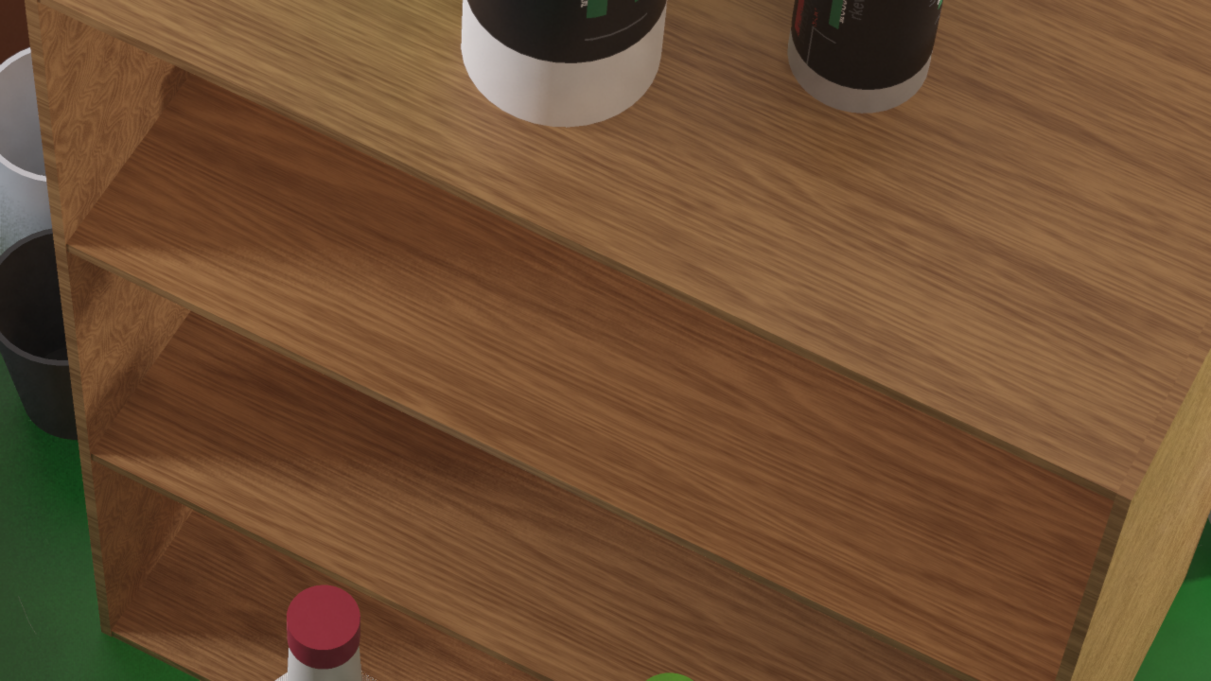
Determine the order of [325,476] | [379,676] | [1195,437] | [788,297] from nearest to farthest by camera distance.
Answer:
[788,297] < [1195,437] < [325,476] < [379,676]

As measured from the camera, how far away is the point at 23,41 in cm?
251.1

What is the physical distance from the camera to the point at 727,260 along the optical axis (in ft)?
4.611

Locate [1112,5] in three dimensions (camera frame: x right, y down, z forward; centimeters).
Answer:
(19.5, -12.9, 147.8)

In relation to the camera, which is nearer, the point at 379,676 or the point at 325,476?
the point at 325,476

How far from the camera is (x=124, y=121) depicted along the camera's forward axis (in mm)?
1599

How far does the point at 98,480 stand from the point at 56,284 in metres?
0.196

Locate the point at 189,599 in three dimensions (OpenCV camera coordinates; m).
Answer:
(-0.206, 0.128, 1.898)

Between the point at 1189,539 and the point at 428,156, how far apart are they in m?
0.554

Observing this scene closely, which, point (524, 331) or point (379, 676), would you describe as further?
point (379, 676)

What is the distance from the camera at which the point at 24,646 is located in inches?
74.22

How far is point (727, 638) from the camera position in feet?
5.604

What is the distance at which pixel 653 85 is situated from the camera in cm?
144.6

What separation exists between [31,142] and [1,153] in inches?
1.00

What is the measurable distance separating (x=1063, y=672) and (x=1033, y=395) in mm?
143

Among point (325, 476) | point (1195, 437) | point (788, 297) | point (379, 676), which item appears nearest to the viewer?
point (788, 297)

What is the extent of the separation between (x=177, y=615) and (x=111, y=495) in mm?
118

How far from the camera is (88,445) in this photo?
173.6 centimetres

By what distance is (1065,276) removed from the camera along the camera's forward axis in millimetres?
1410

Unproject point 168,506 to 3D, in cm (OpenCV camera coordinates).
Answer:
(-21.5, 8.2, 188.5)

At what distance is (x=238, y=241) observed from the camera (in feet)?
5.260

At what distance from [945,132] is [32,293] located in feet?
2.119
